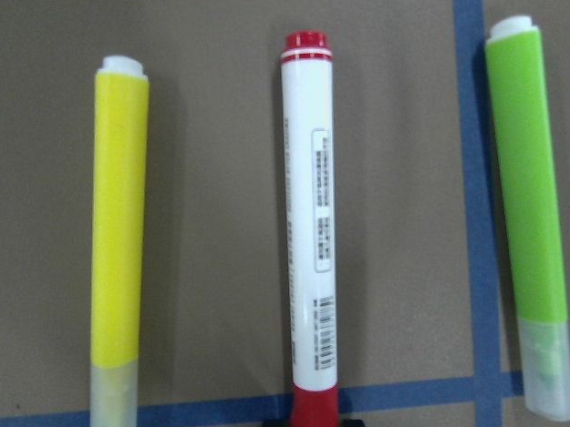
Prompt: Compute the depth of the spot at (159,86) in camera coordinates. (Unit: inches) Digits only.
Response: 5.5

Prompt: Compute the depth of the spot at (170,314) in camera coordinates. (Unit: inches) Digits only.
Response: 5.8

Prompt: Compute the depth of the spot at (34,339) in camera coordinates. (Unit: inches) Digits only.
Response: 5.9

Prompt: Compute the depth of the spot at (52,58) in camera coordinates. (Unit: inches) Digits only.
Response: 5.4

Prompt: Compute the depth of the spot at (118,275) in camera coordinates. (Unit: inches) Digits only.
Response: 5.2

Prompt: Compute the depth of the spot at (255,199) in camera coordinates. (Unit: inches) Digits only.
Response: 5.7

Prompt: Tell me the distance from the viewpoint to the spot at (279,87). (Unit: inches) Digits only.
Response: 5.5

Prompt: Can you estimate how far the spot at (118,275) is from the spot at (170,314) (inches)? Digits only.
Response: 1.0

